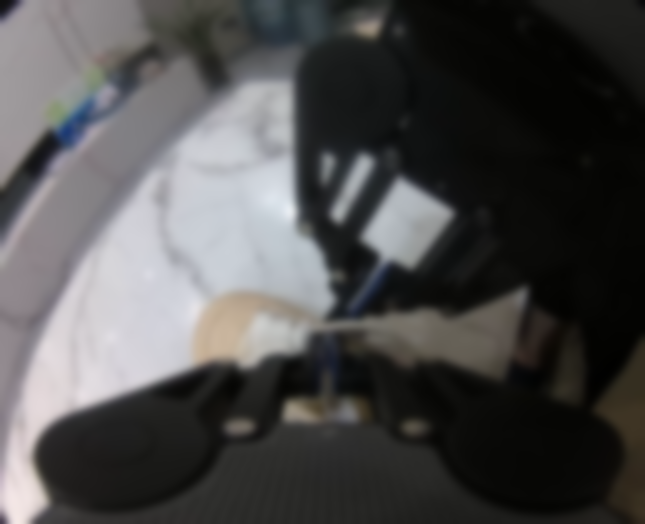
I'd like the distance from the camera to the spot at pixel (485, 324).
0.231 m
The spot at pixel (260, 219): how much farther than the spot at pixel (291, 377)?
0.226 m
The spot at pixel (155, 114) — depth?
1.208 m
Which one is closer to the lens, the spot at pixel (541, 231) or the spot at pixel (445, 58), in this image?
the spot at pixel (445, 58)
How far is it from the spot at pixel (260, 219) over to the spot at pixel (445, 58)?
0.288 m
